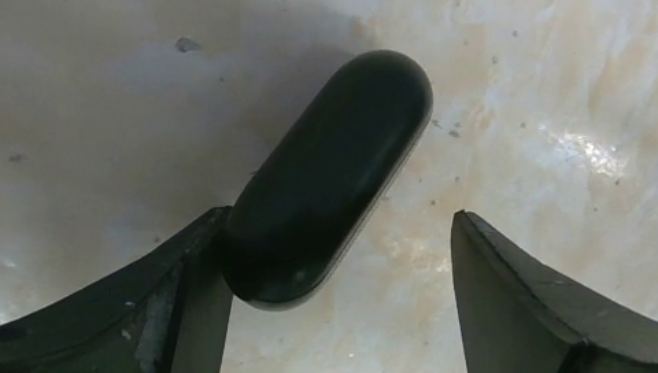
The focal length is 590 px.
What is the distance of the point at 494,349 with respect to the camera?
0.107m

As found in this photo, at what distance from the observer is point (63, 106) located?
129 millimetres

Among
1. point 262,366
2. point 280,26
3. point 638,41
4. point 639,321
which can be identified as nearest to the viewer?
point 639,321

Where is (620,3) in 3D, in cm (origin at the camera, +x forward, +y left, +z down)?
(18.8, -9.5, -6.0)

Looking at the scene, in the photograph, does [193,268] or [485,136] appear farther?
[485,136]

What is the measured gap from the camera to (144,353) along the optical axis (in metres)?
0.085

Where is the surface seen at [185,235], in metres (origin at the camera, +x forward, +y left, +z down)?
(0.122, 0.029, 0.010)

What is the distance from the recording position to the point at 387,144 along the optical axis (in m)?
0.127

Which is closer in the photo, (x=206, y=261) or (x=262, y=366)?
(x=206, y=261)

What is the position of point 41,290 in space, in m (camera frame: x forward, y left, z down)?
(0.142, 0.068, 0.024)

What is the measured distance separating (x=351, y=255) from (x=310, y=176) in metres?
0.059

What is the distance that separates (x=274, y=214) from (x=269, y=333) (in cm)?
6.4

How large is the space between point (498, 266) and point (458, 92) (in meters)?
0.080

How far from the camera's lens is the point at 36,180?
13.2 centimetres

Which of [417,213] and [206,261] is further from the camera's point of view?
[417,213]

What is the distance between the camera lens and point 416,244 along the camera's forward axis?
18.6cm

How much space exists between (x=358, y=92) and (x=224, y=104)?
0.119ft

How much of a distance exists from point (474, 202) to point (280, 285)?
0.091 meters

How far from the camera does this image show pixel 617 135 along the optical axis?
209 mm

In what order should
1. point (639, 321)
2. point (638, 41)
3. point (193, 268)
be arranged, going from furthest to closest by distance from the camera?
point (638, 41) → point (193, 268) → point (639, 321)

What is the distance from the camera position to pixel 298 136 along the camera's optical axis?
126 mm

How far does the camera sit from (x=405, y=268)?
187 millimetres

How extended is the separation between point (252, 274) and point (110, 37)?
0.197 ft
